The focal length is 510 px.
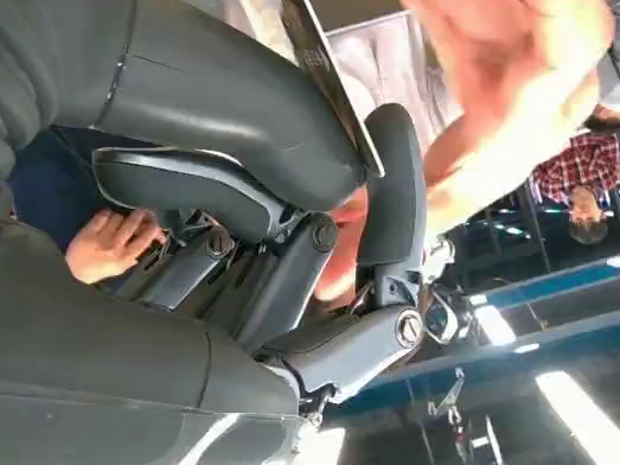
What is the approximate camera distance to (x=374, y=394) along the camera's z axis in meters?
4.505

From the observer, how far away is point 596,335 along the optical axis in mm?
4126

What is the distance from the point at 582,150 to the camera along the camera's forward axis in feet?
9.571

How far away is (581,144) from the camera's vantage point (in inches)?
114.91

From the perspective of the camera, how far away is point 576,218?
2901mm

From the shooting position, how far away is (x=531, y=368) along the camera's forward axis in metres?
4.281

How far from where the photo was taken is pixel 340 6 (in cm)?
28.5

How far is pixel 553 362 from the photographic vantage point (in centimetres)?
425.3
